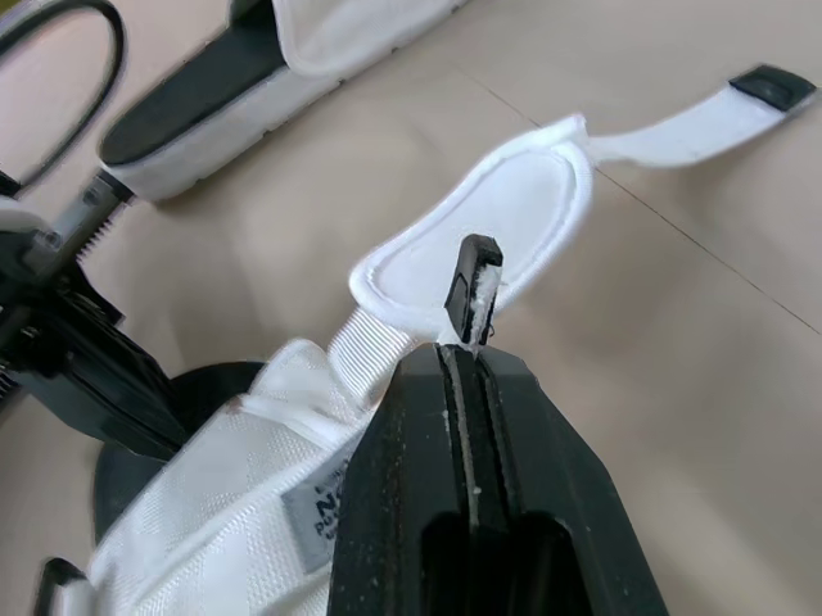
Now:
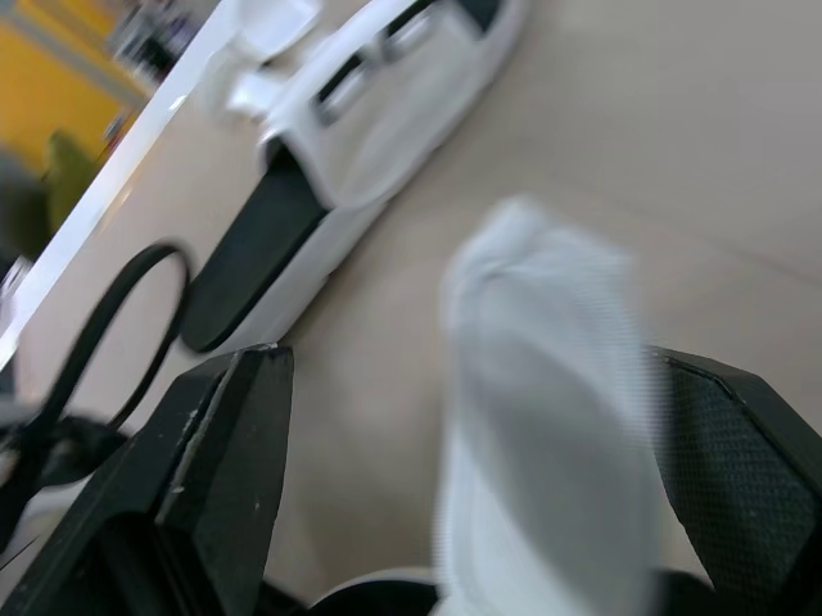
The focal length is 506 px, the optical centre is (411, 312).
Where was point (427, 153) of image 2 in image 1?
[387, 48]
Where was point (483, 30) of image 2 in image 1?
out of view
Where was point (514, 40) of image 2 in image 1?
out of view
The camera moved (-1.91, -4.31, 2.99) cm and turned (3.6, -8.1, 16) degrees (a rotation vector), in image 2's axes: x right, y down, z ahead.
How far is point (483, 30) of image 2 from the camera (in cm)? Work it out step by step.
Same point in image 1: out of view, so can't triangulate
Estimated depth ≈ 23.9 cm
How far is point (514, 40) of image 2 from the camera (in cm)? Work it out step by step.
Same point in image 1: out of view, so can't triangulate
Estimated depth ≈ 25.0 cm
